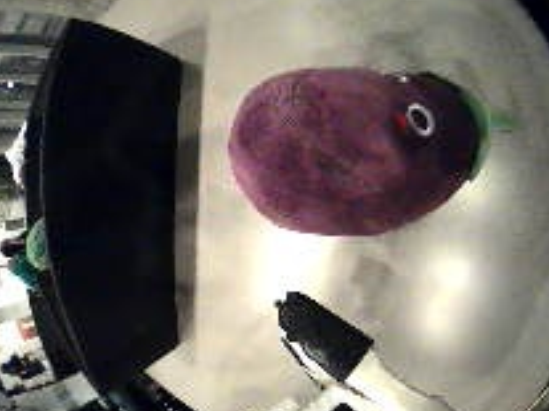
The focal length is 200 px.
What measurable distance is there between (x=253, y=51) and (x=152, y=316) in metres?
0.305

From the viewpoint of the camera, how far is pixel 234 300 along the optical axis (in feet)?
0.615

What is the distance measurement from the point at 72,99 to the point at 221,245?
0.182 m

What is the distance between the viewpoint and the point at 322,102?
0.070 meters

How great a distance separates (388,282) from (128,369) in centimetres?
28.3

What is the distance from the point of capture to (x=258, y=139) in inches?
3.23

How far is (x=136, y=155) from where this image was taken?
0.506ft

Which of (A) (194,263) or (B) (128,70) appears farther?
(A) (194,263)

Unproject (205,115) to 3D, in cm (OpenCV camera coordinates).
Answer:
(-6.7, -9.5, 18.9)

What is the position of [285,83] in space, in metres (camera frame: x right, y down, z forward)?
(0.006, -0.053, 0.082)

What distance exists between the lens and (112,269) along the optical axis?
0.135 m

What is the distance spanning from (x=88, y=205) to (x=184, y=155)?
114 millimetres

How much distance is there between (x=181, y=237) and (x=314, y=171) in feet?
0.620

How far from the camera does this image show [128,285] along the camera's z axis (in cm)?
15.2

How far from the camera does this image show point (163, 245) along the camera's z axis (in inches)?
7.73

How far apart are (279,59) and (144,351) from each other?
344 millimetres

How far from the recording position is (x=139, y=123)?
0.498ft

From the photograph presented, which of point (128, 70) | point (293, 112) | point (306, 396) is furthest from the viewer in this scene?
point (306, 396)

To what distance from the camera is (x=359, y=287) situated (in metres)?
0.144

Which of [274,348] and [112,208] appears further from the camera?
[274,348]

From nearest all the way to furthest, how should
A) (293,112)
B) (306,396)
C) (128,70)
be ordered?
(293,112), (128,70), (306,396)

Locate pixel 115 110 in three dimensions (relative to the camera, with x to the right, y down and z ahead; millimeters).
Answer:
(-128, -86, 126)
